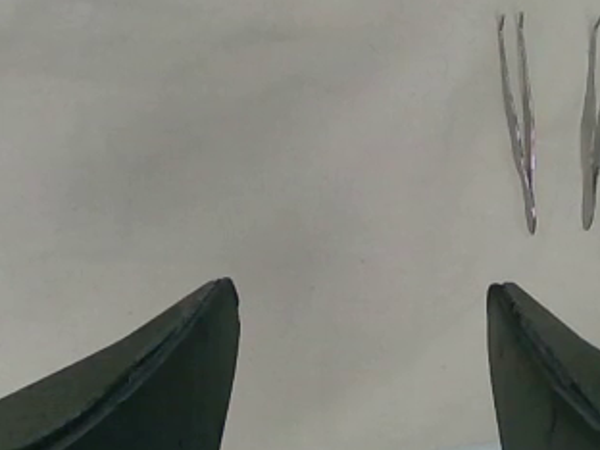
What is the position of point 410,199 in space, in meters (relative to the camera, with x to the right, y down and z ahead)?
(0.049, -0.011, 0.330)

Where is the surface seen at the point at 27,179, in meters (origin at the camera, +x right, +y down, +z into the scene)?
(-0.100, -0.017, 0.293)

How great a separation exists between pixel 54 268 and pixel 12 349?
3.5 centimetres

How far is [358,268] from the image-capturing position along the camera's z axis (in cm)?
33.0

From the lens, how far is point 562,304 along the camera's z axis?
0.358 meters

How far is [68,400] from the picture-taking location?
3.55 inches

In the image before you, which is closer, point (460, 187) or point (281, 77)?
point (281, 77)

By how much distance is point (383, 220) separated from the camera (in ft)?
1.080

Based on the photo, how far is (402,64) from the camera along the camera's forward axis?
318mm

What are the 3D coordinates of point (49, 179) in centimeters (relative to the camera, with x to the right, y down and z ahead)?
(-9.3, -1.7, 29.5)

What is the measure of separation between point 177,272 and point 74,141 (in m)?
0.064

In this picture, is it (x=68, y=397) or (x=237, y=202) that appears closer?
(x=68, y=397)

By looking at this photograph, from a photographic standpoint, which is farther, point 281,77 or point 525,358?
point 281,77

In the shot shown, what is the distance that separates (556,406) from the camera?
0.087 metres

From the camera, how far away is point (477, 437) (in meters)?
0.361

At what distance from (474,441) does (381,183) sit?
0.136m

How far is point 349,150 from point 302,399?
0.110m

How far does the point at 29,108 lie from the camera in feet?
0.946

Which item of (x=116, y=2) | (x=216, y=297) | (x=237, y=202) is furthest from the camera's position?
(x=237, y=202)

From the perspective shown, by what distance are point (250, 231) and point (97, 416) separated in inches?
9.13

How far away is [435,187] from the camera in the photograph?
33.2 cm

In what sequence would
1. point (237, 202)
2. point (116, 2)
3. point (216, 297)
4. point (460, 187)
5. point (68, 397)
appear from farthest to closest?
point (460, 187), point (237, 202), point (116, 2), point (216, 297), point (68, 397)
